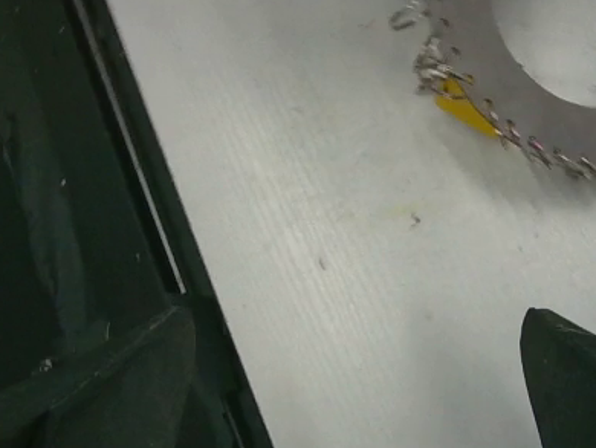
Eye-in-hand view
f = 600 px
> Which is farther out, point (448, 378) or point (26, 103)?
point (26, 103)
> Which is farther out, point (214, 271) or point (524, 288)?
point (214, 271)
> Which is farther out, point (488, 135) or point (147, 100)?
point (147, 100)
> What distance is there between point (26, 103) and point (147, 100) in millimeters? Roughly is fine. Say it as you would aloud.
seventy-seven millimetres
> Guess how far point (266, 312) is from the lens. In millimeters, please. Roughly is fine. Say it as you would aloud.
two hundred ninety-eight millimetres
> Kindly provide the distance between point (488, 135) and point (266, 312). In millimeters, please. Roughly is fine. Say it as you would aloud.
one hundred thirty-six millimetres
